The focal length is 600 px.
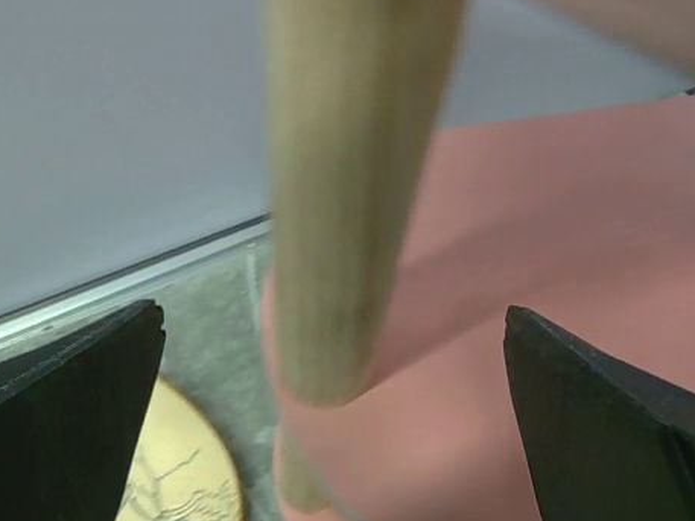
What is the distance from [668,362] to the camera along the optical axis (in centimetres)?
18.9

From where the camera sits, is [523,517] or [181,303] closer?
[523,517]

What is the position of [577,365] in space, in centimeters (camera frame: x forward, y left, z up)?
(10.1, -3.9, -1.8)

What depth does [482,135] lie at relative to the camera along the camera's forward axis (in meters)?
0.250

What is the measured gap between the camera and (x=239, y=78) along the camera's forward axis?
0.342 meters

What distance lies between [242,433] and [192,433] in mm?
35

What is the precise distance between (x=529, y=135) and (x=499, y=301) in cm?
8.4

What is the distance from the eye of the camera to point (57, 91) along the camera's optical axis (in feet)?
0.949

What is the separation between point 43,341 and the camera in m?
0.393

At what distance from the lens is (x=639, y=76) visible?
1.797ft

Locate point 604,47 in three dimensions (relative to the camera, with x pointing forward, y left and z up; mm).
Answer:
(492, -217, 179)

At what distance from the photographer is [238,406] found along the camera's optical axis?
0.375 meters

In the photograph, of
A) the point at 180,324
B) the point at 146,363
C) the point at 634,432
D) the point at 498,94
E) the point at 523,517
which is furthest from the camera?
the point at 498,94

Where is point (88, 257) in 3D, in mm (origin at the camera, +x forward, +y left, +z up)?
(400, 173, 2)

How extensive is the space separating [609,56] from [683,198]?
328mm

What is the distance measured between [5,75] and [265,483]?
254 millimetres

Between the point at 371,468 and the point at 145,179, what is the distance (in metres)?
0.258

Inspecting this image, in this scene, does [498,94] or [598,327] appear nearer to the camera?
[598,327]

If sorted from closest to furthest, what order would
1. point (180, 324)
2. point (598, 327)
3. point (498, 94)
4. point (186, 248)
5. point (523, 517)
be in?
1. point (523, 517)
2. point (598, 327)
3. point (180, 324)
4. point (186, 248)
5. point (498, 94)

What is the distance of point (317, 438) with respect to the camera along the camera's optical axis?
181 millimetres

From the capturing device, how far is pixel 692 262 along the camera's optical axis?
0.212m

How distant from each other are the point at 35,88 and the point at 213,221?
6.79 inches
